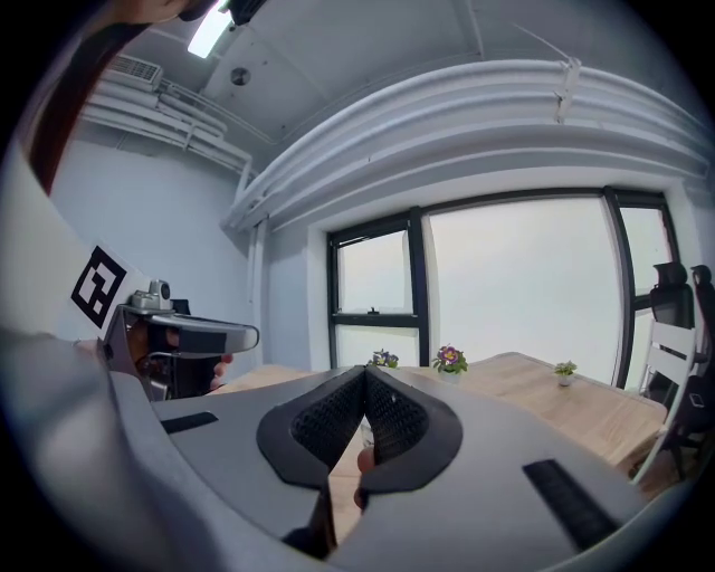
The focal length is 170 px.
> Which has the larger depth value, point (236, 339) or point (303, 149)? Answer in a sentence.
Measured from the camera, the farther of point (236, 339) and point (303, 149) is point (303, 149).
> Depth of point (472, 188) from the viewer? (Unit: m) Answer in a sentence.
The range from the camera to point (472, 188) is 0.943 m.
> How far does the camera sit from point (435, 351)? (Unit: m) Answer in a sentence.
Point (435, 351) is at a depth of 1.204 m.
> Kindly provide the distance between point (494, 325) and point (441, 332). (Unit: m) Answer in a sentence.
The distance from point (494, 325) to point (441, 332) is 0.391 m.
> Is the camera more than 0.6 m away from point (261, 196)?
Yes
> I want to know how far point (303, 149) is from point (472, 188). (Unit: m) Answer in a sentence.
The segment joining point (303, 149) and point (472, 188) has a length of 1.124 m.
